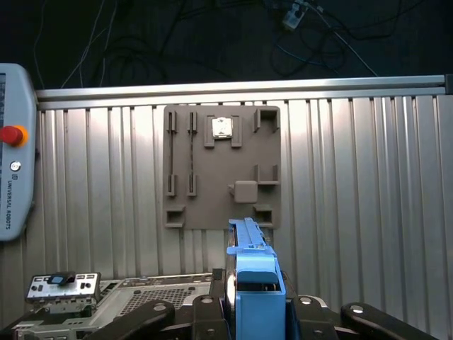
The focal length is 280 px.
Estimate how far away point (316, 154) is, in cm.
50.6
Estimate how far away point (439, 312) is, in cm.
49.9
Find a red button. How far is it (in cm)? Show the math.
Location: (11, 134)
Opposite edges: (11, 126), (11, 145)
Apparent size = 145 − 126 = 19 px
Real size ≈ 3.0 cm
Depth = focal length × real size / apparent size = 280 × 3.0 / 19 = 44.2 cm
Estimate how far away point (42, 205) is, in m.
0.49
